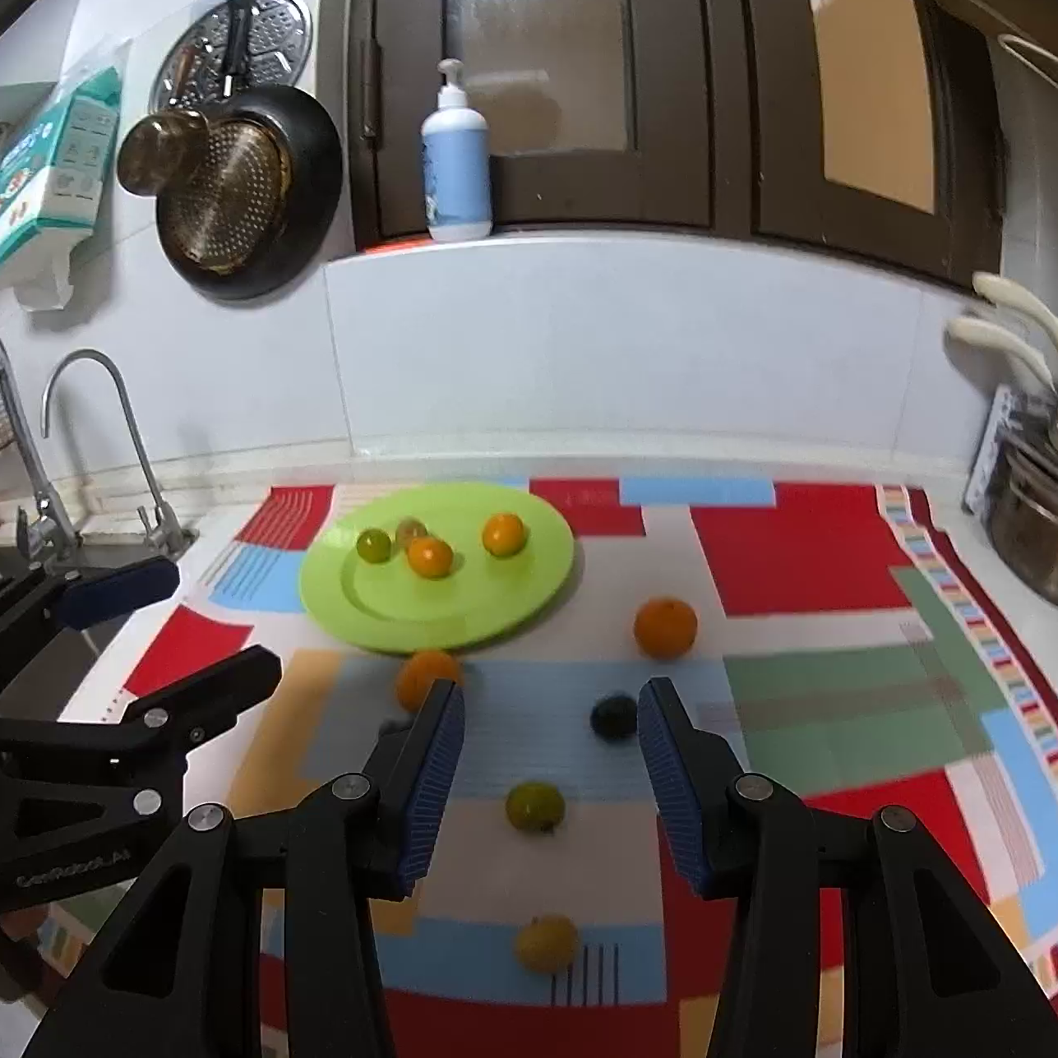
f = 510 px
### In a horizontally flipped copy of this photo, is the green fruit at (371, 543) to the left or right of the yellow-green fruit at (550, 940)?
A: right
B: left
A: right

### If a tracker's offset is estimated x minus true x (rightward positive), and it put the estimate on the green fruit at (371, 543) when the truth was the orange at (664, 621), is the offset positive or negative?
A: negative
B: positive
A: negative

